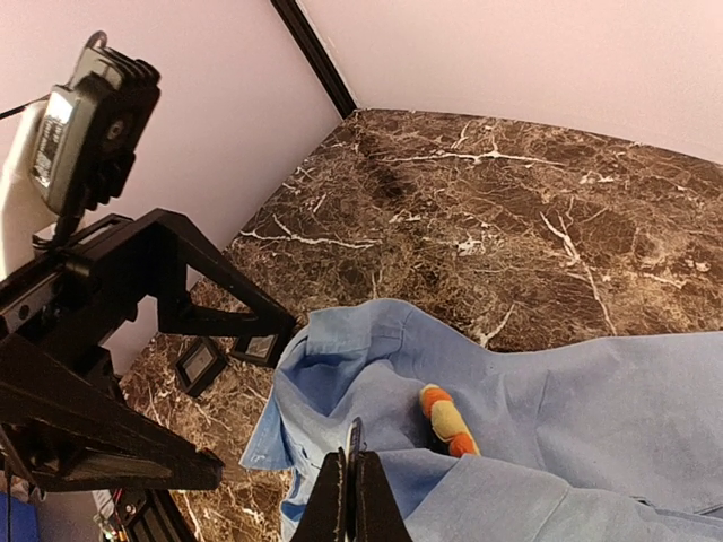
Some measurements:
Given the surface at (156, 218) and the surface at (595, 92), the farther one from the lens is the surface at (595, 92).
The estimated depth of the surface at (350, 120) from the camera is 28.8 inches.
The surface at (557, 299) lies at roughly 13.3 inches from the camera.
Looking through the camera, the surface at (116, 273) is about 5.9 inches away.
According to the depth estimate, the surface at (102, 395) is 3.7 inches from the camera.
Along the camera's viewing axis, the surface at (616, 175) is 15.0 inches out.
